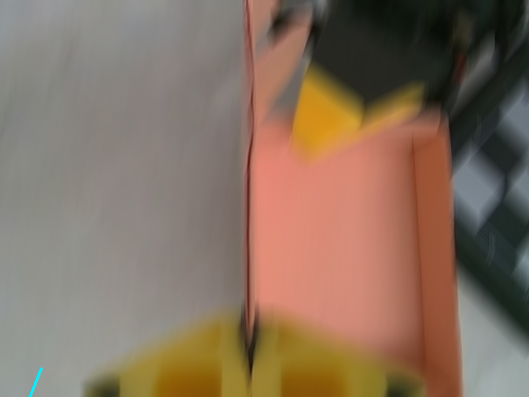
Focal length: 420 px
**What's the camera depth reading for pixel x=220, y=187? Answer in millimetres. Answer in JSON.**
{"value_mm": 320}

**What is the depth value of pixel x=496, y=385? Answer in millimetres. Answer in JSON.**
{"value_mm": 345}

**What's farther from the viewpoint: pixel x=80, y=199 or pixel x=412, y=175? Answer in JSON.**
{"value": "pixel x=80, y=199"}

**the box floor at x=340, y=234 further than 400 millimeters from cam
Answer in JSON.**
{"value": false}

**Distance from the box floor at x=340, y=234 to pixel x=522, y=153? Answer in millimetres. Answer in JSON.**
{"value_mm": 189}

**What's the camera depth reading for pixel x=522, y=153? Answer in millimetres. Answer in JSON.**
{"value_mm": 338}

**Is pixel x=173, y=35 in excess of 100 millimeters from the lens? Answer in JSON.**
{"value": true}

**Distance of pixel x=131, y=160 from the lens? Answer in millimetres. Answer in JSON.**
{"value_mm": 308}

